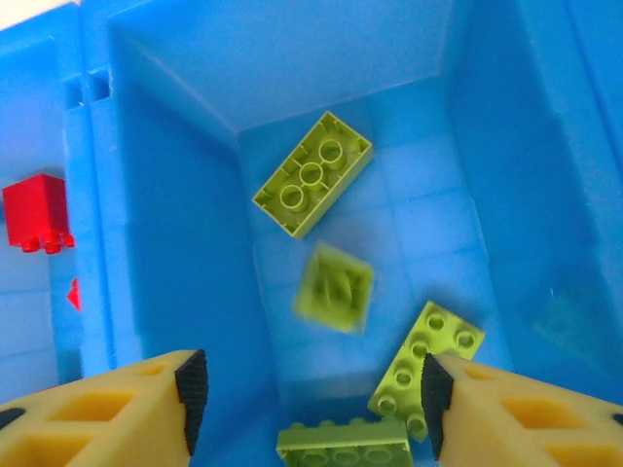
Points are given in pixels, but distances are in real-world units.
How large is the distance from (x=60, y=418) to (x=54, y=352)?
0.773 feet

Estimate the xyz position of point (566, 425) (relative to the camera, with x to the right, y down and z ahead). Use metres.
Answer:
(0.043, 0.032, 0.064)

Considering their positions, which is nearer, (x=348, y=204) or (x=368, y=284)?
(x=368, y=284)

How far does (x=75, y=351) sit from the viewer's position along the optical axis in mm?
250

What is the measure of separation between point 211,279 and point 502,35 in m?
0.144

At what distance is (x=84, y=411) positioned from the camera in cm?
7.0

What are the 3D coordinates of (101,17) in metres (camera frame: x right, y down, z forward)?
(-0.075, -0.078, 0.137)

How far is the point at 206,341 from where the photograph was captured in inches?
6.16

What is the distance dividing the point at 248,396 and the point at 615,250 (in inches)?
6.07

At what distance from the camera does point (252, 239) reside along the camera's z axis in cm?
22.6

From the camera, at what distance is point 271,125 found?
0.232m

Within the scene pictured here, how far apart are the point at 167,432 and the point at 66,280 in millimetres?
232

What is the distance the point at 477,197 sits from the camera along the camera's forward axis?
19.0cm

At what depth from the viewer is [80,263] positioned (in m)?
0.127

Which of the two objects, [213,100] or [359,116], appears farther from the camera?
[359,116]

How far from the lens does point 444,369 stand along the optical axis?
0.080 meters

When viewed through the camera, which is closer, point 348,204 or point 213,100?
point 213,100

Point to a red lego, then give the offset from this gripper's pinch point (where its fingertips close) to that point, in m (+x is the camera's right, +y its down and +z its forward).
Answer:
(36,212), offset (-0.169, -0.047, 0.139)

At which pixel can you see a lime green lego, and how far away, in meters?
[334, 287], 0.183 meters
